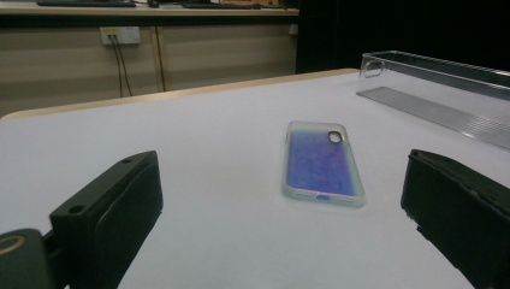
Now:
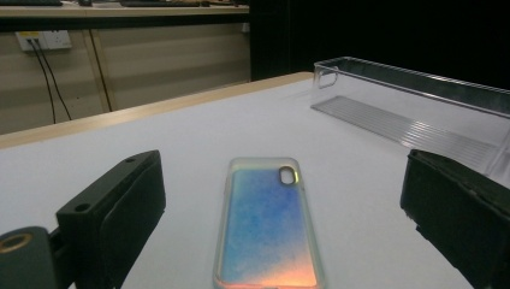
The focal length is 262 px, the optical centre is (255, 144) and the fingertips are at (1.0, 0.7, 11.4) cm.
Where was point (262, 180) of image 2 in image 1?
[315, 138]
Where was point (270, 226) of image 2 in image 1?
[322, 165]
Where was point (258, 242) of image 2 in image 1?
[312, 173]
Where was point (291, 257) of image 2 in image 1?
[338, 183]
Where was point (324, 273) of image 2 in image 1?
[363, 194]
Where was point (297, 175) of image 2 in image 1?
[344, 137]
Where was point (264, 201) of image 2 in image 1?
[316, 151]
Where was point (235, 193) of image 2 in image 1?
[293, 144]
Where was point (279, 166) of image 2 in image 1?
[328, 130]
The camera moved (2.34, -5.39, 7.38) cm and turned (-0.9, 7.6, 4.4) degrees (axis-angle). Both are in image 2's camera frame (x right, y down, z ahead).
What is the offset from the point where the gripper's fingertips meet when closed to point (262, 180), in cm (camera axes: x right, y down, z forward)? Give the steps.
In image 1: (315, 138)
Lens distortion: small
With the camera's turn undone = (315, 138) rotated by (0.9, -7.6, -4.4) degrees = (279, 131)
Shift in y = 131 − 180 = -49 px
Pixels from centre = 131 − 144 = -13 px
Depth = (focal length × move down − pixels from centre × move ahead) / shift = (262 × (-5.39) − (-13) × 7.38) / (-49) = (-1412.18 − (-95.94)) / (-49) = -1316.24 / (-49) = 26.9 cm
Right of the camera = (x − centre x) × depth / focal length = (262 − 255) × 26.9 / 262 = 0.7 cm
Down from the camera = (y − centre y) × depth / focal length = (180 − 144) × 26.9 / 262 = 3.7 cm
Offset = (right, down, depth) − fingertips = (0.7, 3.7, 26.9) − (1.0, 0.7, 11.4) = (-0.3, 3.0, 15.5) cm
Between the fingers? no
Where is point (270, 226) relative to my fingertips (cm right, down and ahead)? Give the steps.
In image 1: (322, 165)
Lens distortion: small
With the camera's turn undone = (322, 165) rotated by (0.9, -7.6, -4.4) degrees = (287, 157)
Shift in y = 157 − 226 = -69 px
Pixels from centre = 157 − 144 = 13 px
Depth = (focal length × move down − pixels from centre × move ahead) / shift = (262 × (-5.39) − 13 × 7.38) / (-69) = (-1412.18 − 95.94) / (-69) = -1508.12 / (-69) = 21.9 cm
Right of the camera = (x − centre x) × depth / focal length = (270 − 255) × 21.9 / 262 = 1.3 cm
Down from the camera = (y − centre y) × depth / focal length = (226 − 144) × 21.9 / 262 = 6.9 cm
Offset = (right, down, depth) − fingertips = (1.3, 6.9, 21.9) − (1.0, 0.7, 11.4) = (0.3, 6.2, 10.5) cm
Between the fingers? no
